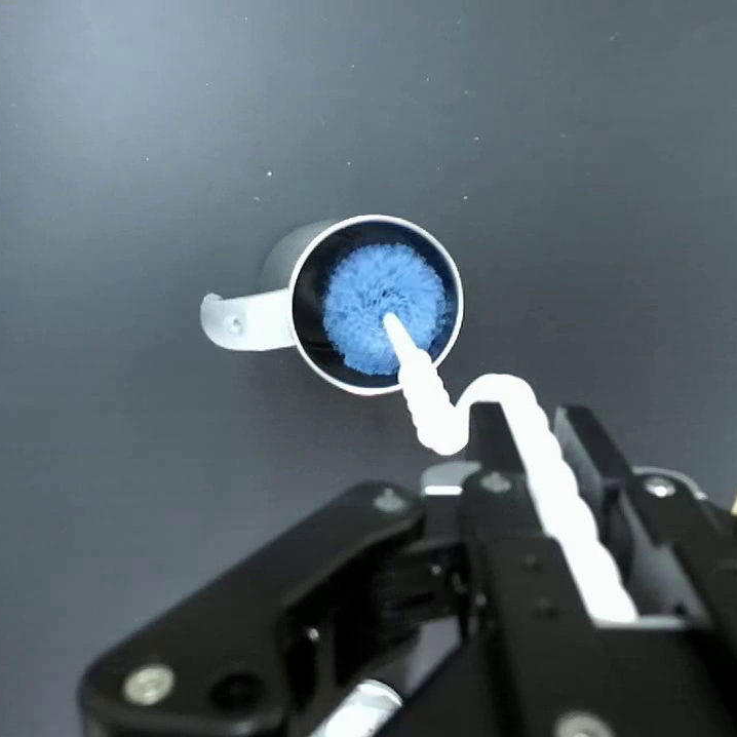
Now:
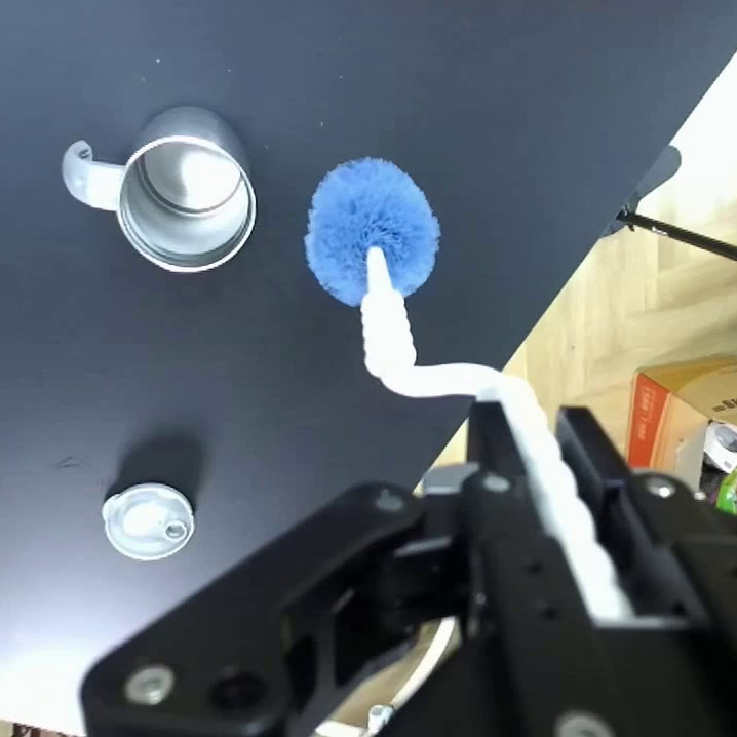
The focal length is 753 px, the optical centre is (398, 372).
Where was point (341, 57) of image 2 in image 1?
[472, 116]
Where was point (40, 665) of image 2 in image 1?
out of view
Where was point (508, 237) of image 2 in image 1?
[725, 277]
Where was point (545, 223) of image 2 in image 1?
out of view
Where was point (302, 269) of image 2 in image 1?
hidden
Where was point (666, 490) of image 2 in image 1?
on the gripper
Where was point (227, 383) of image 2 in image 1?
hidden
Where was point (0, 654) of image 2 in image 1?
out of view
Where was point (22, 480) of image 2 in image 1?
hidden
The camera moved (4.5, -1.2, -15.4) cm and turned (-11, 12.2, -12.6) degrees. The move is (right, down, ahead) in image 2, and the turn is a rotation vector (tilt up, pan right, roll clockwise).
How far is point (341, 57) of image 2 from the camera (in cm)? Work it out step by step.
Same point in image 1: (472, 116)
Lens distortion: small
Corrected for the turn = (472, 116) rotated by (11, -12.2, 12.6) degrees = (387, -49)
Disparity in y = -49 - 57 = -106 px
Pixels from centre = -49 - 372 = -421 px
Depth = (focal length × move down - pixels from centre × move ahead) / disparity = (753 × (-1.2) - (-421) × (-15.4)) / (-106) = (-903.6 - 6483.4) / (-106) = -7387 / (-106) = 69.7 cm
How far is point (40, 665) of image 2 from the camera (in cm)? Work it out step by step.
Same point in image 1: out of view, so can't triangulate
Depth ≈ 83.7 cm
